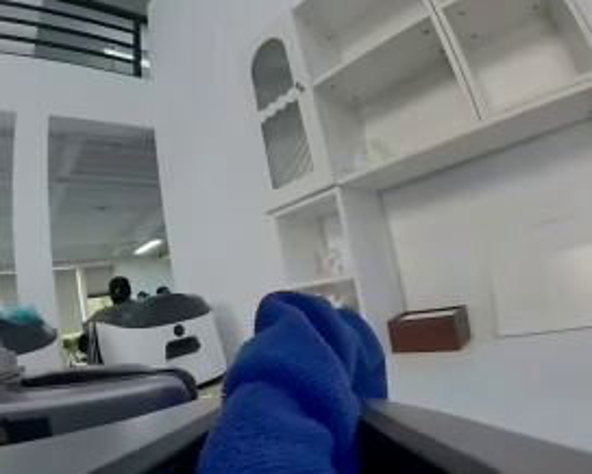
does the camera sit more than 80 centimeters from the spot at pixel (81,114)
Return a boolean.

true

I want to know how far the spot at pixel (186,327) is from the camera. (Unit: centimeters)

138.8

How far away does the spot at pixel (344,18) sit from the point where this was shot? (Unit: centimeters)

103.5

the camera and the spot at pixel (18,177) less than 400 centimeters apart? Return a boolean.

true

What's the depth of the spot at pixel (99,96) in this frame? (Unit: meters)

2.041

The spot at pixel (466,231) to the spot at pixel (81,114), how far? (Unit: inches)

92.7

